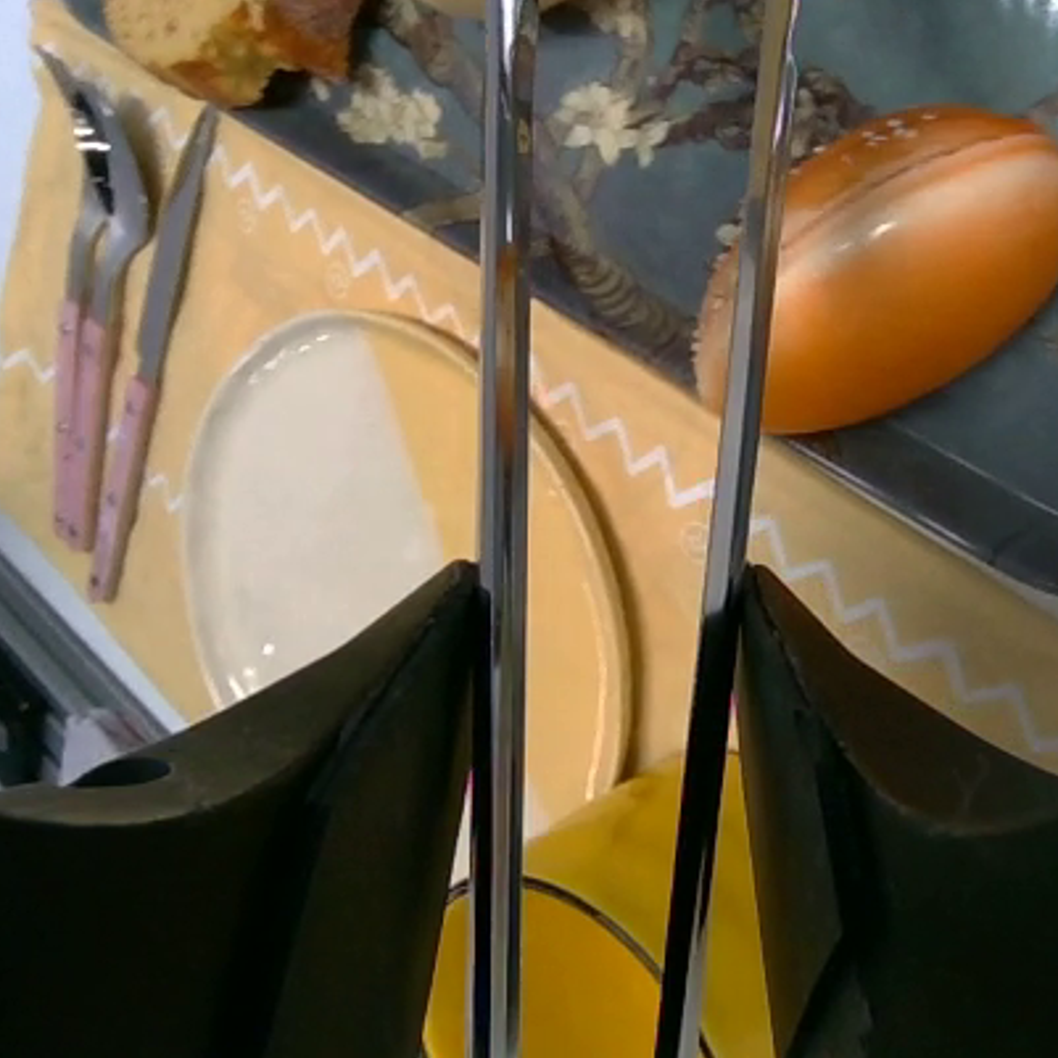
Would you mind estimating how wide the small solid orange bun near (932, 230) is? 5.1 cm
What is the depth value of the small solid orange bun near (932, 230)? 17.3 cm
